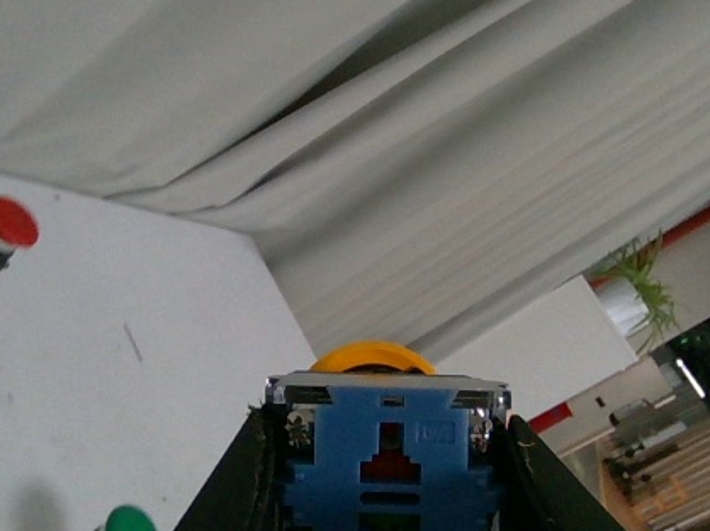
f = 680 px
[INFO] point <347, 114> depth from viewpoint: 69.8 cm
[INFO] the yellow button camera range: 8.7 cm
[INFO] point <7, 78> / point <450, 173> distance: 62.1 cm
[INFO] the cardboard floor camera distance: Not in this picture
